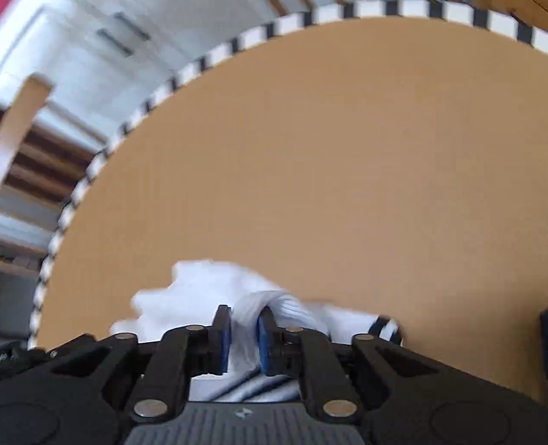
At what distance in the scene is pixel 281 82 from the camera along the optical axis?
0.330 m

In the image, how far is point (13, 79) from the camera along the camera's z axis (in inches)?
27.26

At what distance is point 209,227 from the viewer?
31.9 centimetres

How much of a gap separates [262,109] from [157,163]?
0.503ft

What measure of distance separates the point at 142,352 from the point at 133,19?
1007 millimetres

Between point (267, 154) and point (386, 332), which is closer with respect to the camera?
point (386, 332)

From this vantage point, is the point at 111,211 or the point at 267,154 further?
the point at 111,211

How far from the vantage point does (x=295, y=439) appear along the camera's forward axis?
0.047 metres

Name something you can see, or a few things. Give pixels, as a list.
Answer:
- black-and-white striped knit sweater [256,315]

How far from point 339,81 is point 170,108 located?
236mm

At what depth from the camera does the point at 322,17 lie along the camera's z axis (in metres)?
0.334

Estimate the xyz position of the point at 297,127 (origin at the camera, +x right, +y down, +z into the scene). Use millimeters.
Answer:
(23, -93, 304)

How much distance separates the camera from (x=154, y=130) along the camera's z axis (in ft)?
1.349

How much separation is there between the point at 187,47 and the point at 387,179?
939mm

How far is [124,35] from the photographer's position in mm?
781

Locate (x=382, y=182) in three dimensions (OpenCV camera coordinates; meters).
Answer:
(0.090, -0.034, 0.253)

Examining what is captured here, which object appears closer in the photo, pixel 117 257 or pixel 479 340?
pixel 479 340

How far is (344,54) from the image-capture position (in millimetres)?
303
